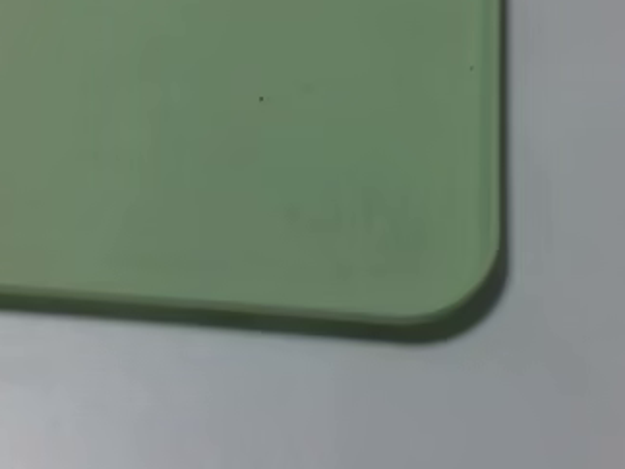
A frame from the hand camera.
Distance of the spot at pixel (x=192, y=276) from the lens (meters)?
0.390 meters
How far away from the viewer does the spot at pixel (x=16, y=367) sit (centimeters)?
37.6 centimeters
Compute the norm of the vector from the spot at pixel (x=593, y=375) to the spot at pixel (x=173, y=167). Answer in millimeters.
156 millimeters
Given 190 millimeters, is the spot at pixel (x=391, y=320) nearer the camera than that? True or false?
false
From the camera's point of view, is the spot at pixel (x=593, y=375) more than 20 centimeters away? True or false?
true
